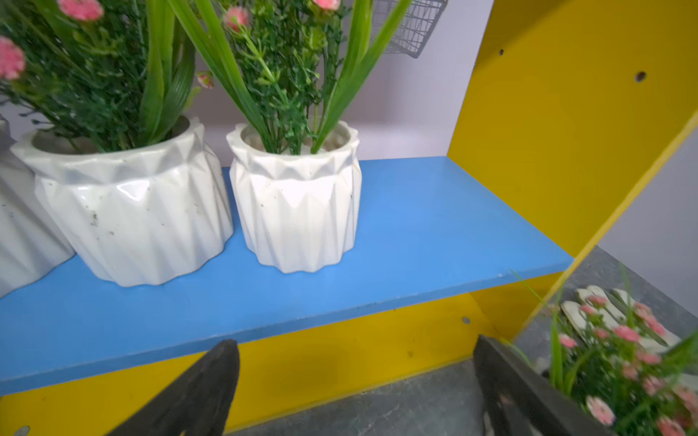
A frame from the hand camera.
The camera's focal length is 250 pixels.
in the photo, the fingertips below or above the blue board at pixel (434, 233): below
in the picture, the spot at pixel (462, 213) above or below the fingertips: above
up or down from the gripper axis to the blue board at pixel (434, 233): down
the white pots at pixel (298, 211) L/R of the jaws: left
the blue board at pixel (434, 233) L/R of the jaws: right
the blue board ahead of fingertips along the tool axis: 130 mm
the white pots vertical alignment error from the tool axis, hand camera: 23 mm up
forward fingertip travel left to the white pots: 70 mm
